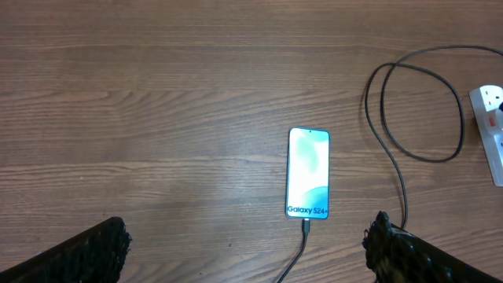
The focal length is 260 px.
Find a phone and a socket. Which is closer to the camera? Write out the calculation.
Phone: at (308, 181), depth ~ 44.9 cm
Socket: at (486, 97), depth ~ 52.0 cm
Comparison: 44.9 < 52.0
Closer to the camera: phone
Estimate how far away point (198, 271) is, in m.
0.401
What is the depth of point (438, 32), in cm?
57.2
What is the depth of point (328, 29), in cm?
53.0
